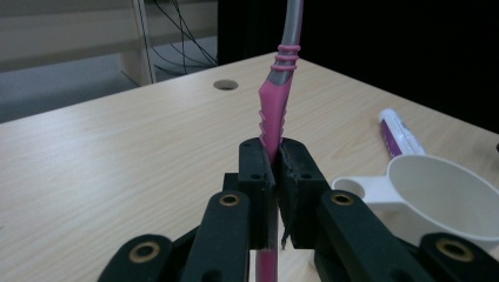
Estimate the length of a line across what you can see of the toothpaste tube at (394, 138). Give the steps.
True size ~ 3.6 cm
Opposite edges: (386, 144), (408, 129)
Apparent size = sqrt((408 - 386)**2 + (144 - 129)**2) = 27 px
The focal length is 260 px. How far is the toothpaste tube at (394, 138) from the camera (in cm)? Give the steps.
Distance = focal length * true size / apparent size = 260 * 3.6 / 27 = 34.7 cm
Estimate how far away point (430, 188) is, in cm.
20.8
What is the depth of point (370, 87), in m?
0.553
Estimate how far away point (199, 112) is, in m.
0.419
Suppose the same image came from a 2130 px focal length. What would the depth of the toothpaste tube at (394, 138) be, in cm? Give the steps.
Distance = focal length * true size / apparent size = 2130 * 3.6 / 27 = 284.0 cm
